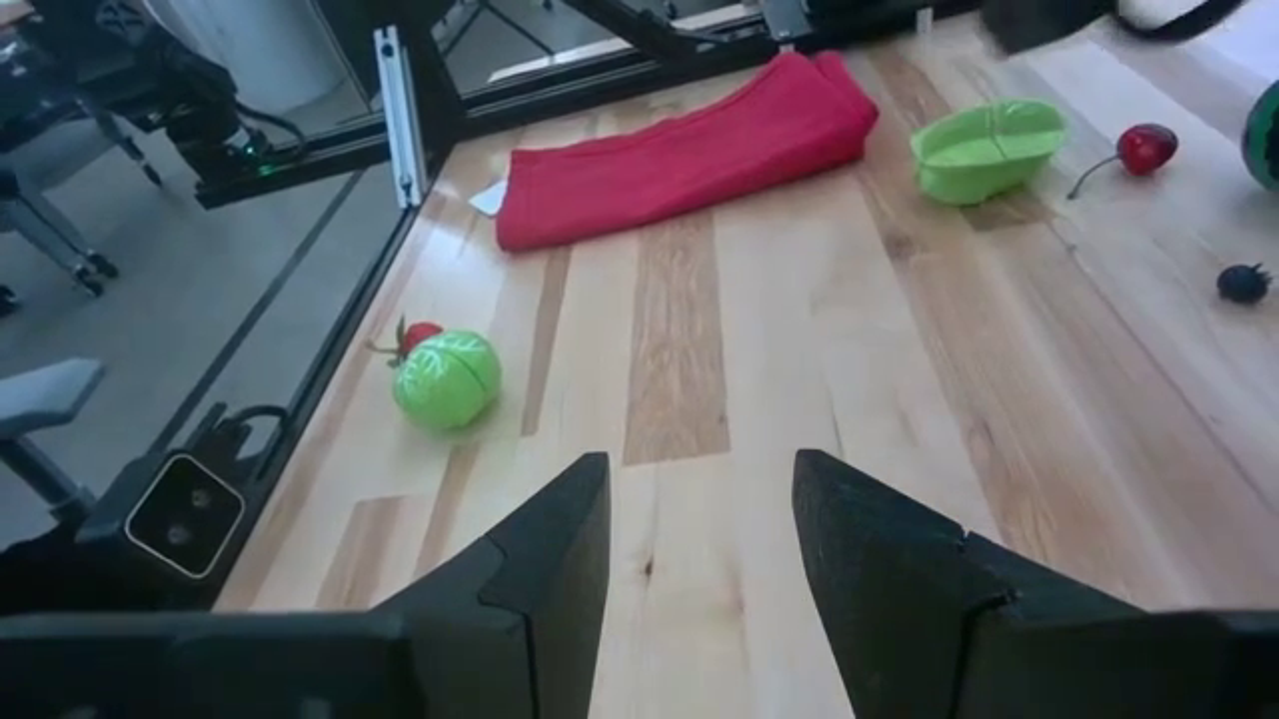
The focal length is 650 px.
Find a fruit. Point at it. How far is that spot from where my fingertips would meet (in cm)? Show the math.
Where the fingertips would meet: pixel (706, 475), depth ≈ 10.9 cm
Fruit: pixel (446, 388), depth ≈ 29.7 cm
Ahead = object depth − fingertip depth = 29.7 − 10.9 = 18.8 cm
Right of the fingertips ≈ -10.0 cm
Down from the fingertips ≈ -0.7 cm
Total distance = √(ahead² + right² + down²) = √(18.8² + (-10.0)² + (-0.7)²) = 21.3 cm
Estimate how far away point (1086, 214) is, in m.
0.313
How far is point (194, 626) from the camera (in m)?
0.035
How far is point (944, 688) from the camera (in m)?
0.063
